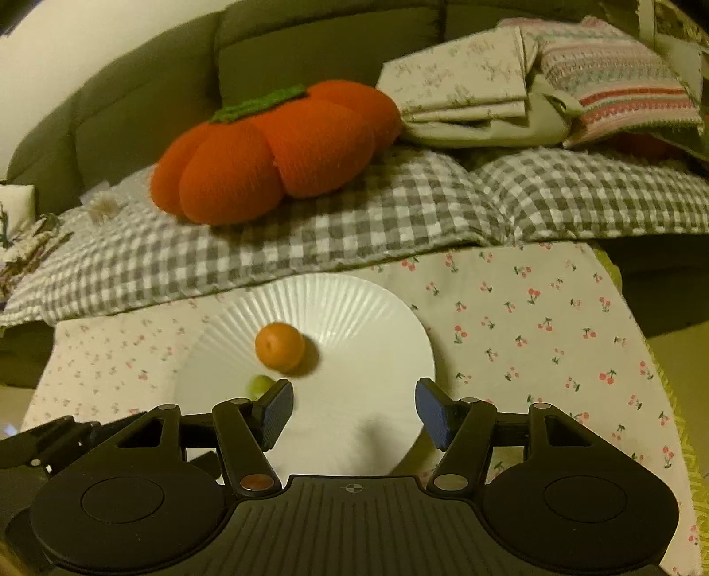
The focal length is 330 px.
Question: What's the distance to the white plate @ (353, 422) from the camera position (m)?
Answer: About 0.234 meters.

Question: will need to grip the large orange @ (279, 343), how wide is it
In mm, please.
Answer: Approximately 43 millimeters.

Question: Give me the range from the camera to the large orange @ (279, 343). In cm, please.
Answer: That's 26.2 centimeters.

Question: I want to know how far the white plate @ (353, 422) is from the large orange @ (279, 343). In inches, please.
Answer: Around 3.4 inches.

